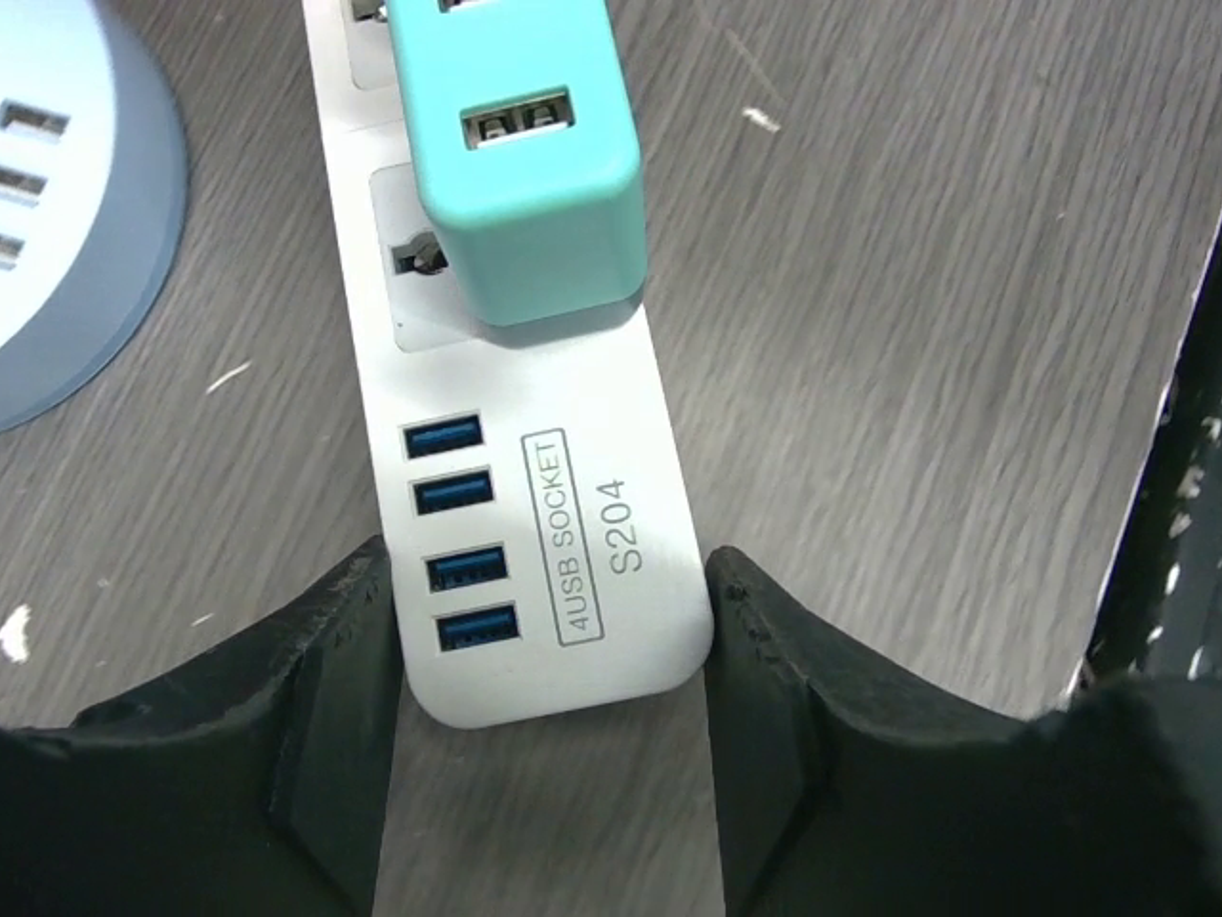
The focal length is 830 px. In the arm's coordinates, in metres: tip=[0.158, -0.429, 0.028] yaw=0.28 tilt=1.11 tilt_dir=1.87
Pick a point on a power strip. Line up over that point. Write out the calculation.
Power strip: at (526, 467)
Where the gripper would land: (549, 562)
Gap right in the image ~ -0.002 m
Gap up in the image ~ 0.013 m
Image right, in the arm's axes = (cos(yaw), sin(yaw)) = (cos(0.28), sin(0.28)) = (0.961, 0.276)
Image up, in the arm's axes = (-sin(yaw), cos(yaw)) = (-0.276, 0.961)
Move = gap right * image right + gap up * image up = -0.002 * (0.961, 0.276) + 0.013 * (-0.276, 0.961) = (-0.006, 0.012) m
Goal = tip + move = (0.158, -0.429) + (-0.006, 0.012) = (0.152, -0.417) m
Distance to move = sqrt((-0.006)**2 + 0.012**2) = 0.013 m
Lined up already (within 0.02 m)? 0.013 < 0.02, so yes
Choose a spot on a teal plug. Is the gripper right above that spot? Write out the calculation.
Teal plug: at (520, 128)
Where the gripper would land: (549, 562)
Gap right in the image ~ 0.000 m
Gap up in the image ~ 0.043 m
Image right, in the arm's axes = (cos(yaw), sin(yaw)) = (cos(0.28), sin(0.28)) = (0.961, 0.276)
Image up, in the arm's axes = (-sin(yaw), cos(yaw)) = (-0.276, 0.961)
Move = gap right * image right + gap up * image up = 0.000 * (0.961, 0.276) + 0.043 * (-0.276, 0.961) = (-0.012, 0.041) m
Goal = tip + move = (0.158, -0.429) + (-0.012, 0.041) = (0.146, -0.388) m
Distance to move = sqrt((-0.012)**2 + 0.041**2) = 0.043 m
Lined up (within 0.02 m)? 0.043 >= 0.02, so no
